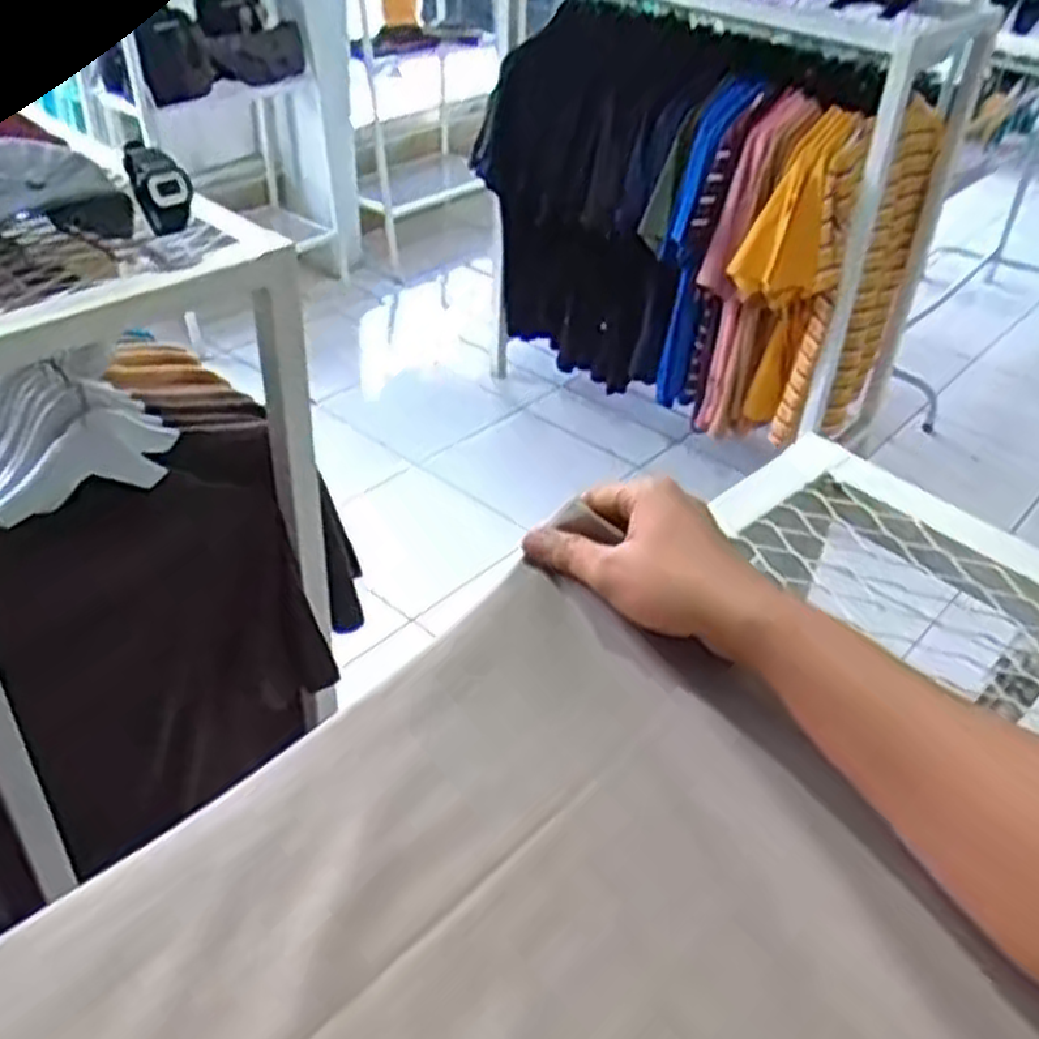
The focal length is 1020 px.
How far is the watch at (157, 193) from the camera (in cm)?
86.1
